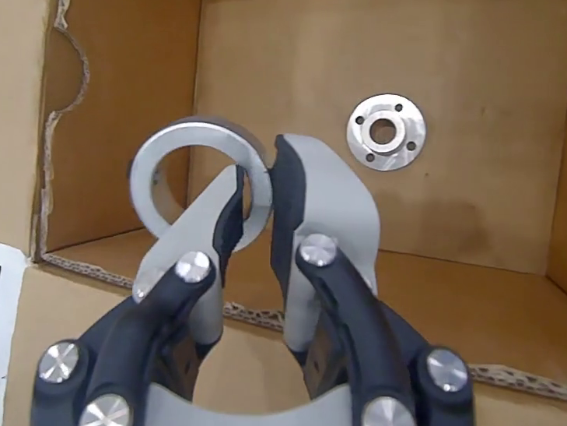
flat metal flange disc pixel: (384, 133)
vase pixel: Not visible
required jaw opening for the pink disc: No pink disc in this image
